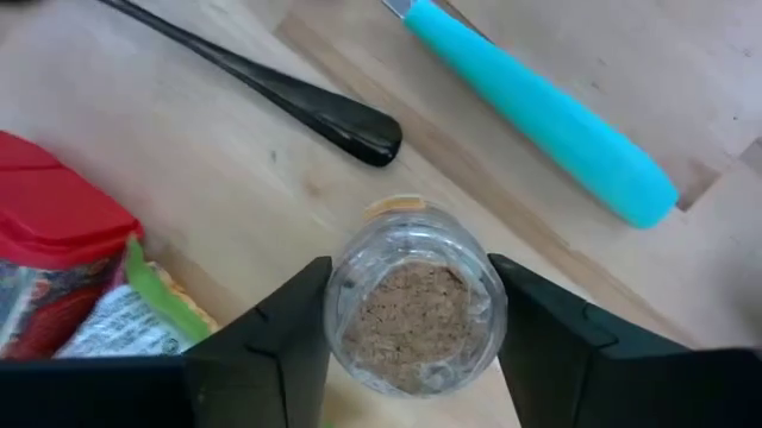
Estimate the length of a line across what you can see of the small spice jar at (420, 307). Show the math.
Actual size ≈ 4.3 cm
Opposite edges: (339, 257), (495, 354)
Size in pixels = sqrt((495 - 339)^2 + (354 - 257)^2) = 184 px
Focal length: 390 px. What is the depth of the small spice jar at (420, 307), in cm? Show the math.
Distance = focal length * actual size / size in pixels = 390 * 4.3 / 184 = 9.1 cm
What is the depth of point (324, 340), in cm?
8.8
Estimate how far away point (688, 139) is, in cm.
13.6
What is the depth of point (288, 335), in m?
0.065
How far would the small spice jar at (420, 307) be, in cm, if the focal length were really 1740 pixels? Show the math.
Distance = focal length * actual size / size in pixels = 1740 * 4.3 / 184 = 40.7 cm
